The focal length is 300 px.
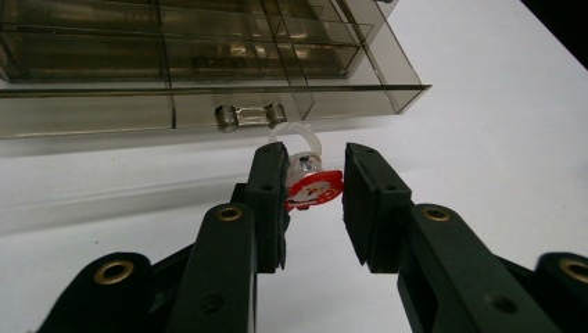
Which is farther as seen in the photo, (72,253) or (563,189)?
(563,189)

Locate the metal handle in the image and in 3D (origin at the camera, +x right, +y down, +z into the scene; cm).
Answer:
(250, 117), at (-2.2, -2.4, 14.9)

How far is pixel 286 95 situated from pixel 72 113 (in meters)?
0.09

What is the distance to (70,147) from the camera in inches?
6.42

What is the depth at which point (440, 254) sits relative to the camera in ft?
0.20

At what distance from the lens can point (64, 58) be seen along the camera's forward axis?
171mm

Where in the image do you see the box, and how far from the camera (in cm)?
(208,56), 19.5 cm

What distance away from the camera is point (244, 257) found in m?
0.06

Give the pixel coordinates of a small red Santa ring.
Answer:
[314,189]

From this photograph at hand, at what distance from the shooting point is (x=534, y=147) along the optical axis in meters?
0.30

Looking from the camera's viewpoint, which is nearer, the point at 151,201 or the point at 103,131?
the point at 103,131

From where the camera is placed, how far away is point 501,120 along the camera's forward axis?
0.31m

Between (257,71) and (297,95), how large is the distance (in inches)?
3.08

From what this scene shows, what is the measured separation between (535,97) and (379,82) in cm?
27.0

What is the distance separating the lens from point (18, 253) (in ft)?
0.44

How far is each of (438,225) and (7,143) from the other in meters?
0.20

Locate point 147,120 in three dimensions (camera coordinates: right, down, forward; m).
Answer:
(-0.069, -0.022, 0.140)

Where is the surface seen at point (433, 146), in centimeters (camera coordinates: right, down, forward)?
(11.8, -1.7, 25.4)

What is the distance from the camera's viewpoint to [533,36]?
1.503 feet

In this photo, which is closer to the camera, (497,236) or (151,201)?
(151,201)
